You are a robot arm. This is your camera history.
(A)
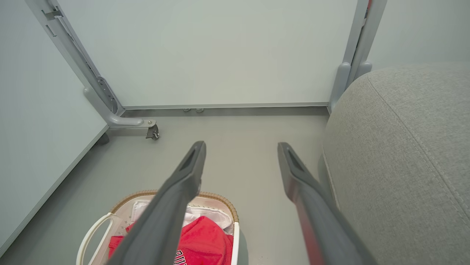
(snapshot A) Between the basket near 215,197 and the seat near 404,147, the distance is 341 millimeters.
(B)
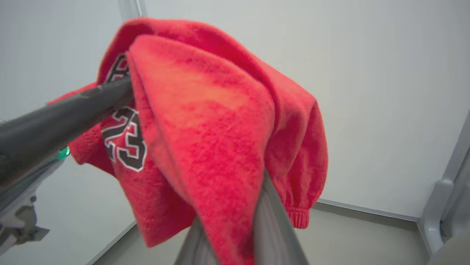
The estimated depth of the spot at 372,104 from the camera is 483 millimeters.
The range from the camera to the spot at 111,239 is 603 millimeters.
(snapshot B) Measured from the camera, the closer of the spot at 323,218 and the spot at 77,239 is the spot at 77,239.
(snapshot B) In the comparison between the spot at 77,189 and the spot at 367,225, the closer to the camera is the spot at 77,189.
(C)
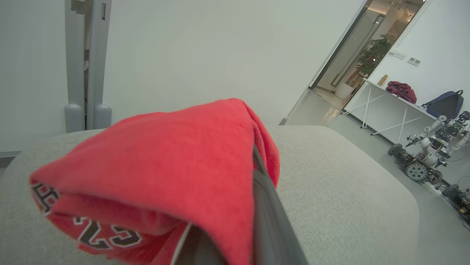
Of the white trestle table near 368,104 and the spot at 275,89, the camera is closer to the spot at 275,89.
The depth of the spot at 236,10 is 538 millimeters.
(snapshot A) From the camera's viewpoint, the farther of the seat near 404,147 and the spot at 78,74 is the spot at 78,74.
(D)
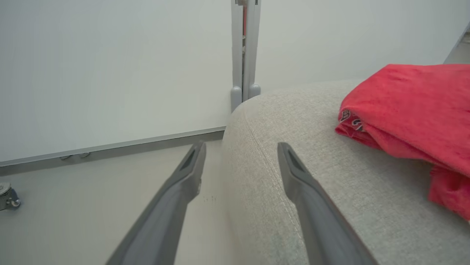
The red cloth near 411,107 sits 160 millimeters from the camera.
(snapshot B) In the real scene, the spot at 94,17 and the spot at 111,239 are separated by 708 millimeters, point to point.
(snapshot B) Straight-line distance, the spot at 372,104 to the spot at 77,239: 930 millimeters.
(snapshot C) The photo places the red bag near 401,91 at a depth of 2729 millimeters.
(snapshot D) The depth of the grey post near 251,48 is 543 millimeters.
